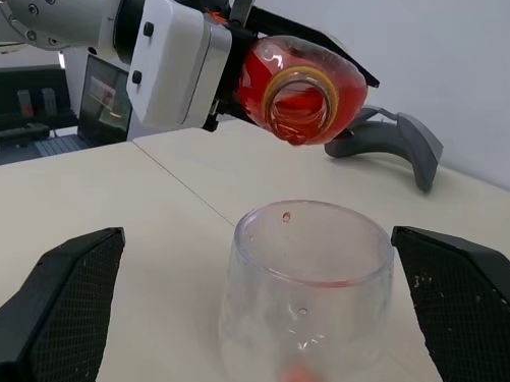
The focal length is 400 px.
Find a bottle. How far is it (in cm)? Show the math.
Pixel: (281, 71)
Opposite edges: (244, 64), (352, 118)
Apparent size = √((352 − 244)² + (118 − 64)²) = 121 px
Real size ≈ 5.5 cm
Distance = focal length × real size / apparent size = 400 × 5.5 / 121 = 18.2 cm
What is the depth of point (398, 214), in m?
0.51
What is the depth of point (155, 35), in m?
0.16
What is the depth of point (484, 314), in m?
0.07
